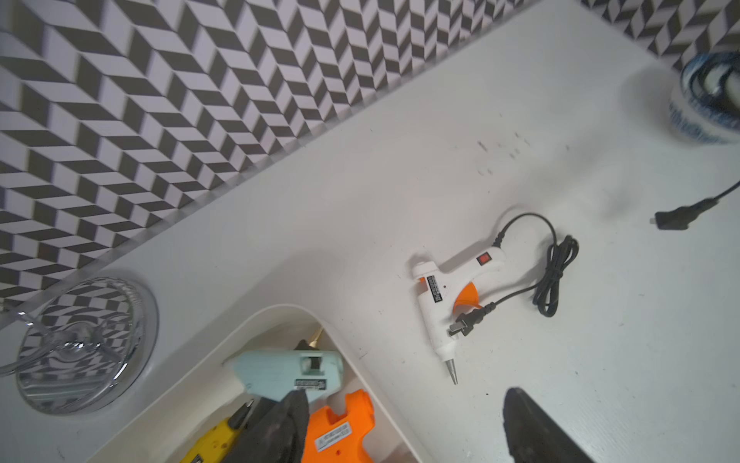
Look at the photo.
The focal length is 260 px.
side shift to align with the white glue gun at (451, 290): right: 3 in
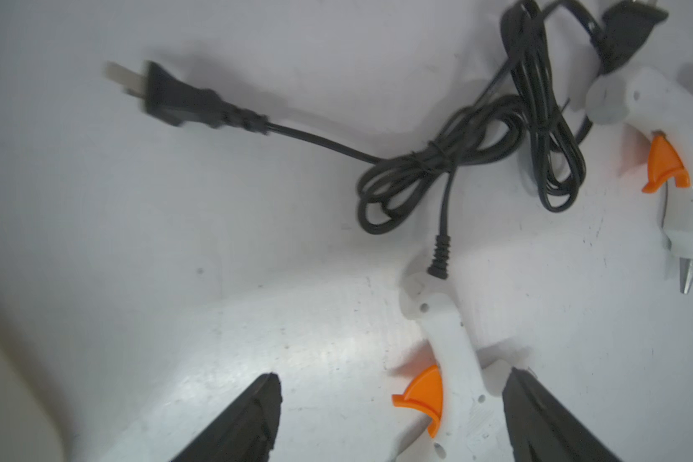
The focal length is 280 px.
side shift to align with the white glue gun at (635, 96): right: 6 in
